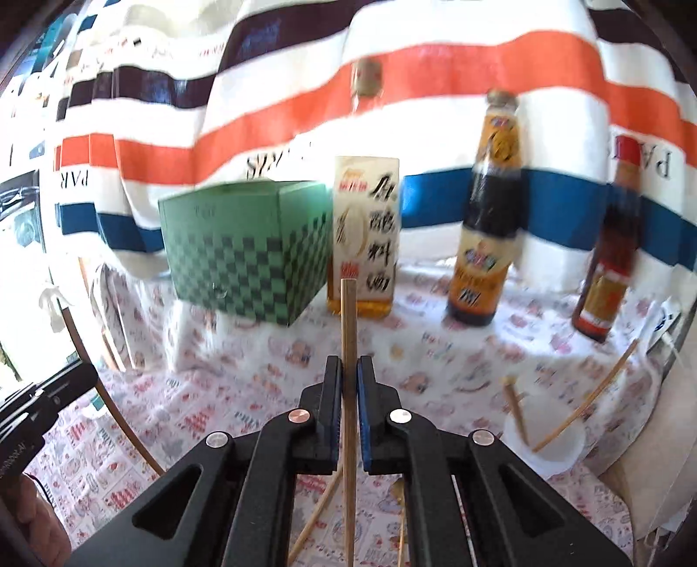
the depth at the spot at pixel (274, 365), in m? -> 0.310 m
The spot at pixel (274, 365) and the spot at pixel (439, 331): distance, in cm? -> 19.6 cm
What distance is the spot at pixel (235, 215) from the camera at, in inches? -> 8.6 in
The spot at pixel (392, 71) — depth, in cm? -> 19.7 cm
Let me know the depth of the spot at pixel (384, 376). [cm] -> 28.2 cm
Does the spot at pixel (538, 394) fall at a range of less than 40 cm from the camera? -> yes
